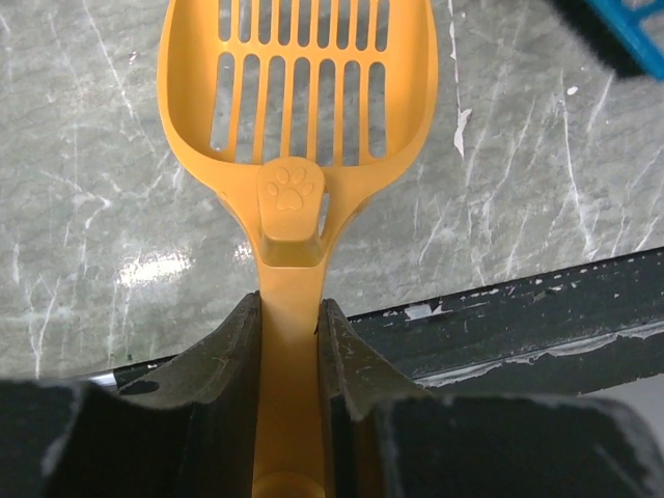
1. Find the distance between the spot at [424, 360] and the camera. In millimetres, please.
360 mm
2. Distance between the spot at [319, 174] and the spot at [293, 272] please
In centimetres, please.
2.9 cm
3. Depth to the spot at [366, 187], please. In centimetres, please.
14.2 cm
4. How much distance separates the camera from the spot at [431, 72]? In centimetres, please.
15.8 cm
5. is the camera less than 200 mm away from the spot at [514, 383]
no
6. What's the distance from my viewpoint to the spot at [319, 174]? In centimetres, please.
12.2 cm
